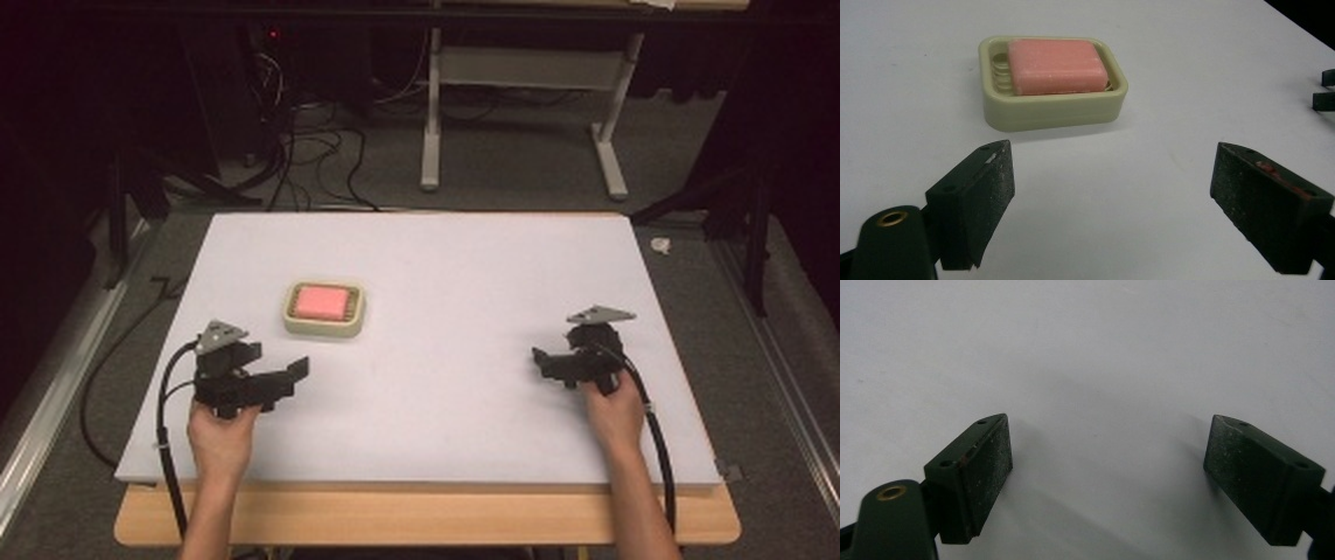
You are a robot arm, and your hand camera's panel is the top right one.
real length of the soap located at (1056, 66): 7.6cm
